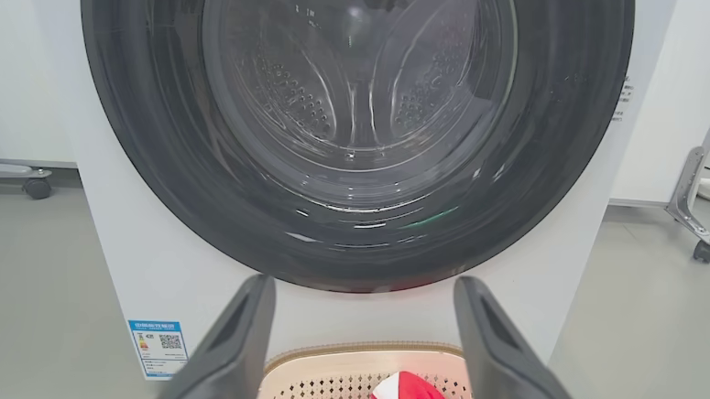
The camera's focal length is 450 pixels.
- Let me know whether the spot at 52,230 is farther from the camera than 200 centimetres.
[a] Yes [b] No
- b
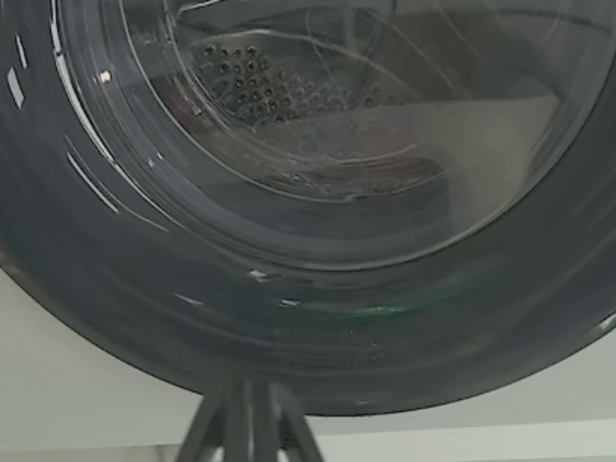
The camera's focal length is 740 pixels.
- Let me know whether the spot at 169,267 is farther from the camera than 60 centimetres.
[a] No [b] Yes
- a
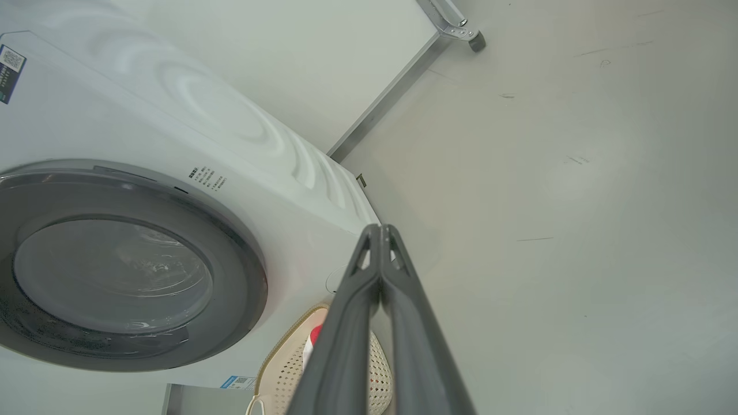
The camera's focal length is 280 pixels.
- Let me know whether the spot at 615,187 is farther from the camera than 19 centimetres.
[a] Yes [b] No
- a
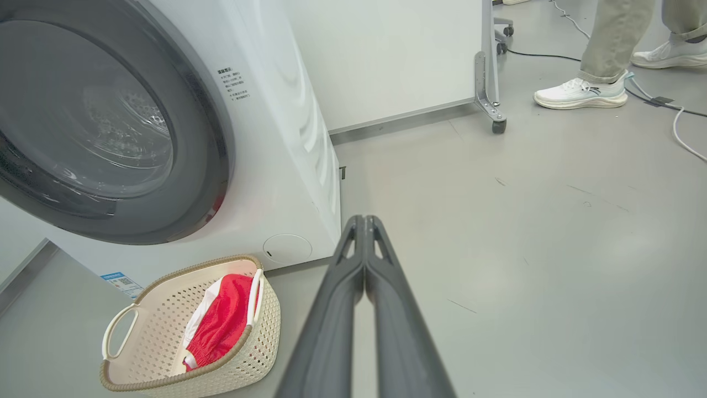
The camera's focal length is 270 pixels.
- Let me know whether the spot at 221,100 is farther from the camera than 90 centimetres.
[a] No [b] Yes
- a
